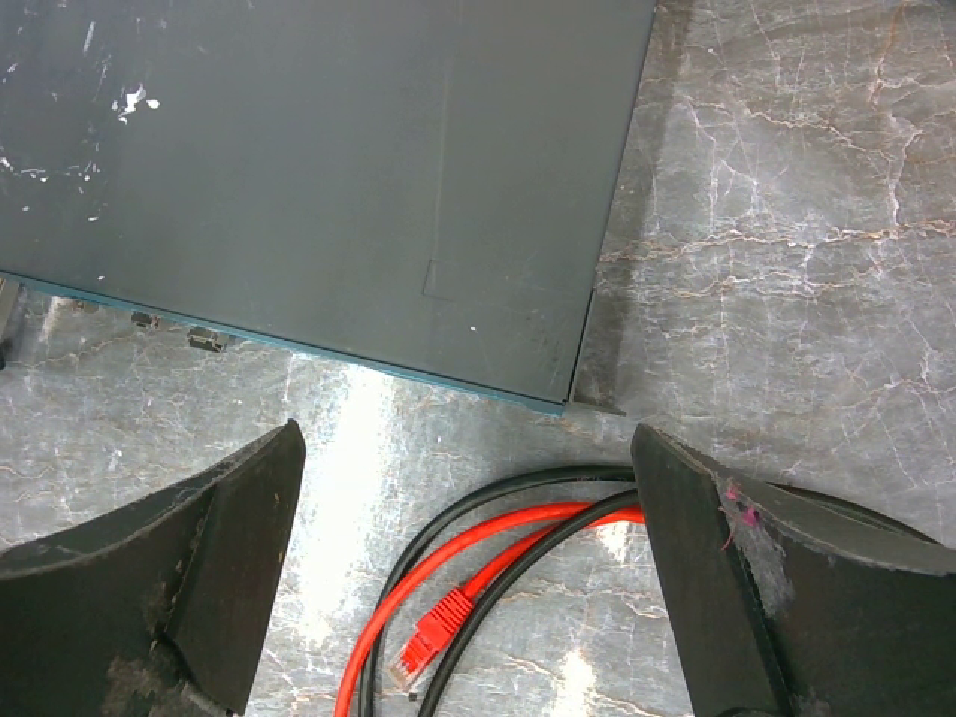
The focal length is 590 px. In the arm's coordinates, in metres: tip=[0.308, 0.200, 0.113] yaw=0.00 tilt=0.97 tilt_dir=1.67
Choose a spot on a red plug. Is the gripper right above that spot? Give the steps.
Red plug: at (439, 626)
Spot straight below the gripper: (504, 430)
Error right in the image ≈ -0.025 m
Error up in the image ≈ -0.077 m
Image right, in the arm's axes = (cos(yaw), sin(yaw)) = (cos(0.00), sin(0.00)) = (1.000, 0.000)
Image up, in the arm's axes = (-sin(yaw), cos(yaw)) = (0.000, 1.000)
Move = error right × image right + error up × image up = -0.025 × (1.000, 0.000) + (-0.077) × (0.000, 1.000) = (-0.025, -0.077) m
Target = tip + move = (0.308, 0.200) + (-0.025, -0.077) = (0.283, 0.123) m
Distance to move = √((-0.025)² + (-0.077)²) = 0.081 m
Lined up (within 0.02 m)? 0.081 ≥ 0.02, so no
